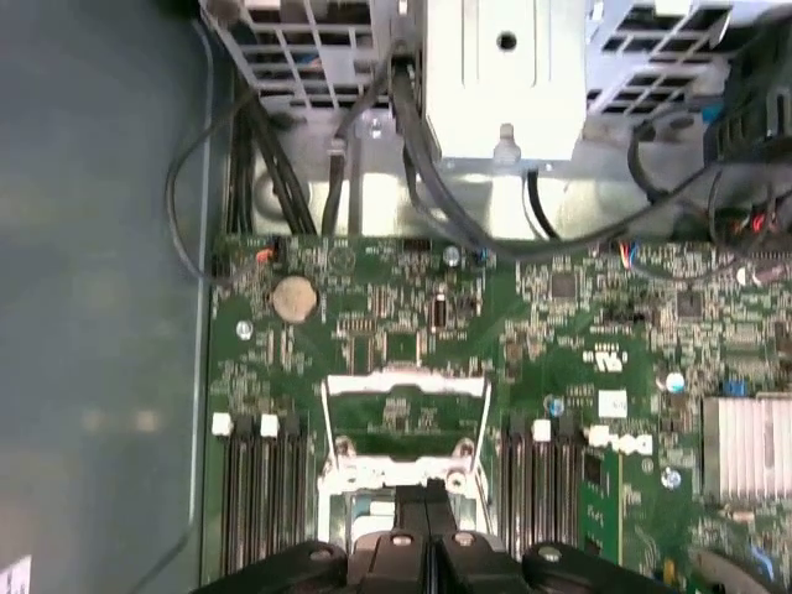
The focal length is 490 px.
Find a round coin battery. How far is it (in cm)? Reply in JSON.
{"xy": [296, 298], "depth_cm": 22.0}
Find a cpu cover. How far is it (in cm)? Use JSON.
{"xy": [401, 385], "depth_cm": 21.7}
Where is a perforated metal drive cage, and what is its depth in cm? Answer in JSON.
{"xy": [640, 47], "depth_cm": 18.0}
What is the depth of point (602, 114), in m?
0.235
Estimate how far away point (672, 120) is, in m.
0.239
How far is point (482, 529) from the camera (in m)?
0.217
